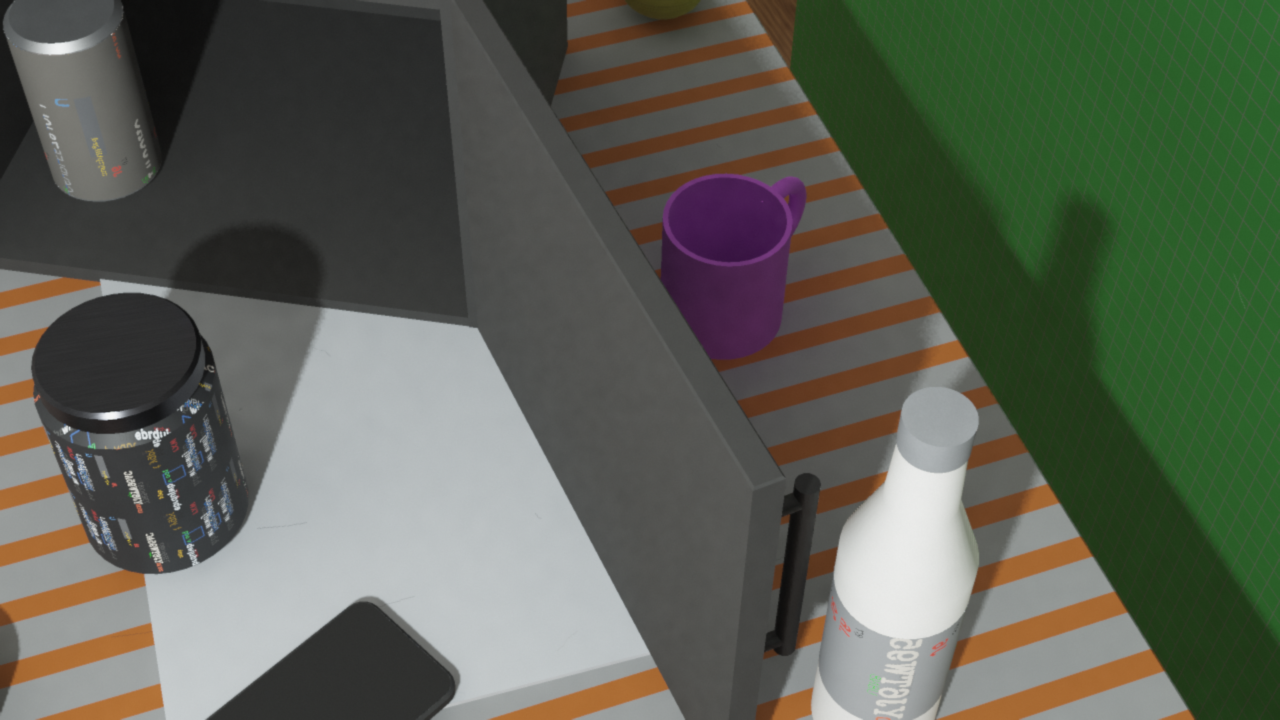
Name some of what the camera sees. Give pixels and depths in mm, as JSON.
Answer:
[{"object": "can", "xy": [85, 95], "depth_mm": 1002}, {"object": "mug", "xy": [730, 232], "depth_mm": 1027}]

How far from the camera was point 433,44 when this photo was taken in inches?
45.96

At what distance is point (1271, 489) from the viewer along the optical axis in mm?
1085

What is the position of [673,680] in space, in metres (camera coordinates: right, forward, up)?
(0.016, 0.854, -0.155)

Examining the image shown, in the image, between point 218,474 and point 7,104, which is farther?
point 7,104

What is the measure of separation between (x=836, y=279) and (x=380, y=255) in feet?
0.886

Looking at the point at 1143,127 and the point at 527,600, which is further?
the point at 1143,127

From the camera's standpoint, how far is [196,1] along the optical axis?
1193 millimetres

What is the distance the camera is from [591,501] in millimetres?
893

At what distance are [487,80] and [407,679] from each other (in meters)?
0.291

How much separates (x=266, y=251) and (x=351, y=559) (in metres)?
0.223

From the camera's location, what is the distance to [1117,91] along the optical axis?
113.9 cm

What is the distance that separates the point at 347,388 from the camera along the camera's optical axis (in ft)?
3.242

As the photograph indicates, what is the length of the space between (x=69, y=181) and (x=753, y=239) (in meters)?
0.409

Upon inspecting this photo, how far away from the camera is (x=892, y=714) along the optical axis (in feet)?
2.655

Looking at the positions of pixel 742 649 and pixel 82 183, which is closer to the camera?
pixel 742 649

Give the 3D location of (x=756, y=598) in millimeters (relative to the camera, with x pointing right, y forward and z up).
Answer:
(47, 714, -96)

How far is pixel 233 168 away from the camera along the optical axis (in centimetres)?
108.9
